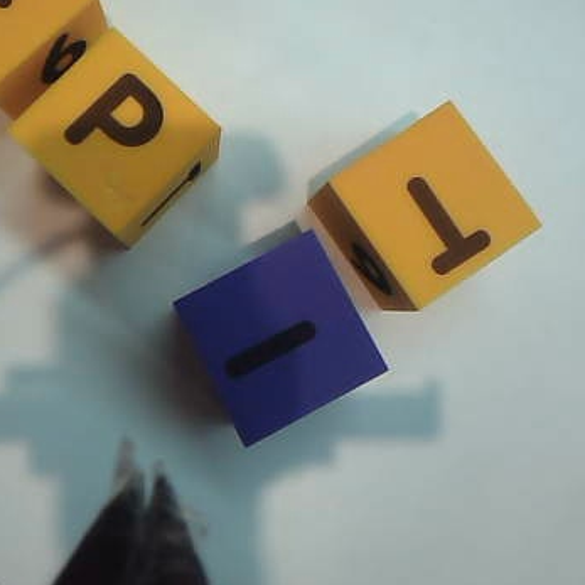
- camera to the blue block seen at (284, 343) distance pls
- 24.0 cm
- Should you shift left or right to be lined up with the yellow-orange block seen at (115, 132)?
- Left
- What left-right shift would put the TCP in line with the blue block seen at (284, 343)?
- 2.7 cm right
- How much do the fingers need to go left or right to get in line with the yellow block seen at (427, 208)?
- 7.4 cm right
